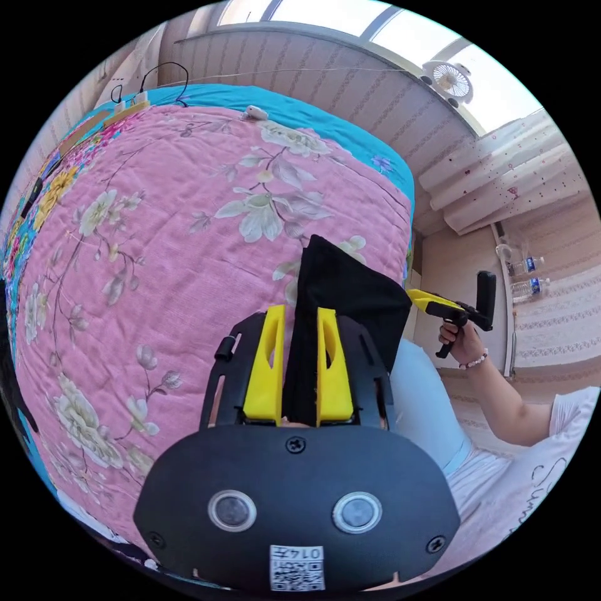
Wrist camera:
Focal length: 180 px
Q: I'm checking: the spot at <197, 251> further than 40 cm from the camera?
A. No
B. Yes
A: A. No
Q: Is the spot at <228, 228> further away from the camera than the spot at <333, 213>?
A. No
B. Yes
A: A. No
Q: i need the depth for the spot at <201, 379>
A. 14.5 cm
B. 28.5 cm
A: A. 14.5 cm
